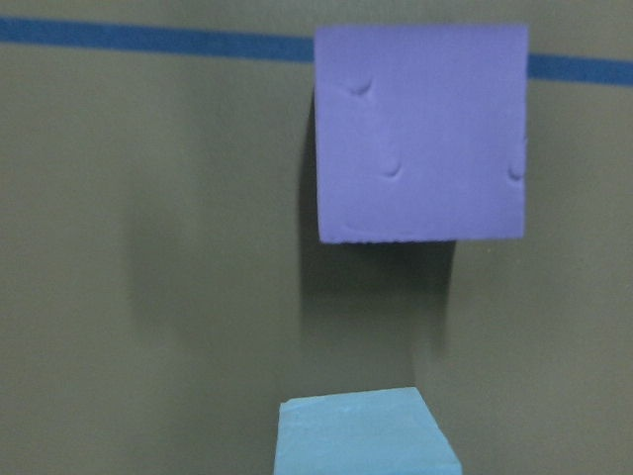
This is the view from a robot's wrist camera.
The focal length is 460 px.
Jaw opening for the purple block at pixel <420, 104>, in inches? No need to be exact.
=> Width-wise, the purple block at pixel <420, 104> comes in at 2 inches.
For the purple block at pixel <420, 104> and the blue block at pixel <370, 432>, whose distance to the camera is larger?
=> Of the purple block at pixel <420, 104> and the blue block at pixel <370, 432>, the camera is farther from the blue block.
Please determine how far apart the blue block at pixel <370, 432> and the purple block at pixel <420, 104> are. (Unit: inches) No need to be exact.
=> The blue block at pixel <370, 432> and the purple block at pixel <420, 104> are 4 inches apart.
